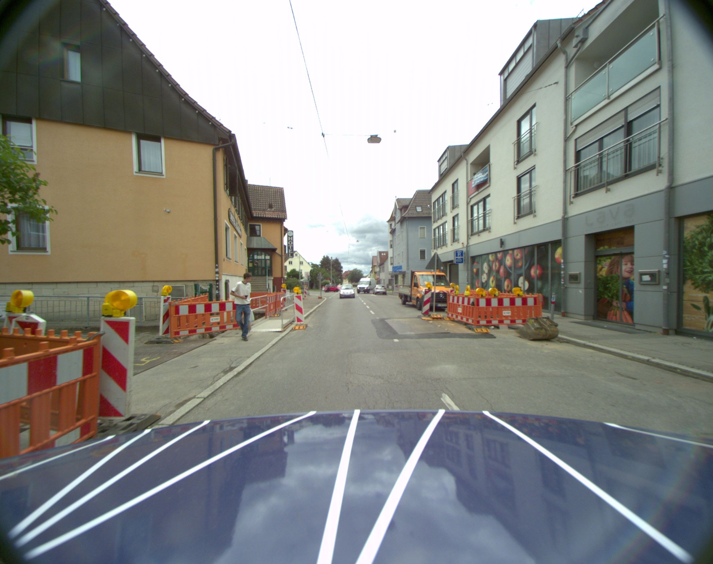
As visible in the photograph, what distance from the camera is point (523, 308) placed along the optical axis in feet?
26.3

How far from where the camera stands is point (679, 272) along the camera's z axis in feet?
21.2

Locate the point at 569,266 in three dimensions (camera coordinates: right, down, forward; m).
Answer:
(8.14, -0.69, 9.61)

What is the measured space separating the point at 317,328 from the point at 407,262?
26843 mm

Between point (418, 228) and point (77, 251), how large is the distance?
107 feet

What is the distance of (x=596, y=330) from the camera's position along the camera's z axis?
319 inches

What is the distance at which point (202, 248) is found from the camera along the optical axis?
9252 millimetres

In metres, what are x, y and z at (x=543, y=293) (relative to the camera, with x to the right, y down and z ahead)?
(8.27, 0.38, 11.12)

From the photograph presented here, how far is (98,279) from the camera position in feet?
27.2

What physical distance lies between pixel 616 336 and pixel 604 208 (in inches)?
166

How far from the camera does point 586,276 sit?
8966 millimetres

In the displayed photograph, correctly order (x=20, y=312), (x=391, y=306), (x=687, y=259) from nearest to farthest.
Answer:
(x=687, y=259) < (x=20, y=312) < (x=391, y=306)

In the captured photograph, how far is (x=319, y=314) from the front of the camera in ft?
47.5

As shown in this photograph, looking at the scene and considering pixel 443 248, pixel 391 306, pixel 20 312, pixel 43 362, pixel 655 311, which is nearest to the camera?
pixel 43 362

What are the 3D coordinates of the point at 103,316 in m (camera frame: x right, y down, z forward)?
(-7.84, 0.98, 7.70)

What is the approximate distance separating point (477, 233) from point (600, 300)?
28.7 feet

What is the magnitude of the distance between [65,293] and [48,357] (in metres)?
8.55

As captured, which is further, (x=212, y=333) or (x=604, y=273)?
(x=604, y=273)

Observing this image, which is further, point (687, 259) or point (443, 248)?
point (443, 248)

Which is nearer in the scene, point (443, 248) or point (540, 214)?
point (540, 214)

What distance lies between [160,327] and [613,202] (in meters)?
15.5

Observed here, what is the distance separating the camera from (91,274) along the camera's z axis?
8.23 meters

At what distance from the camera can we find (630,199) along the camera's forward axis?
24.5 ft
